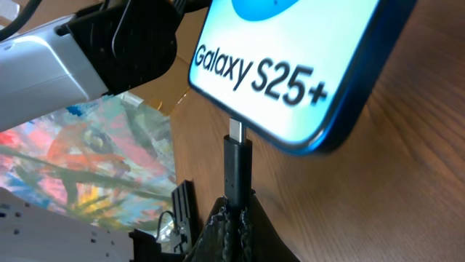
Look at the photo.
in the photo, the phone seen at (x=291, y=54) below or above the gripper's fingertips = above
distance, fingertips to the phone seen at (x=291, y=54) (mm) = 68
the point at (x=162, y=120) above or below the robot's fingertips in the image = above
